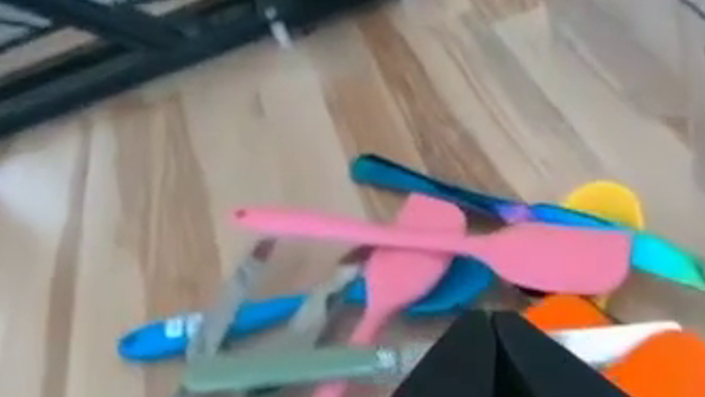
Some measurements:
How long would a straight line from the point at 129,94 to the point at 490,33 be in mm? Roughly is fine. 293
How much more distant than the point at 332,304 is the point at 148,304 in mm? Roughly is fine. 61
Estimate how far the point at 221,237 lies from the point at 518,167 in the physical scene. I need it in mm. Roughly is fine. 178
dist the point at 148,304 to the point at 90,144 in mm? Roughly is fine. 192
What depth would a depth sensor at the camera report for the point at 518,167 in mm? Roughly is fine. 387
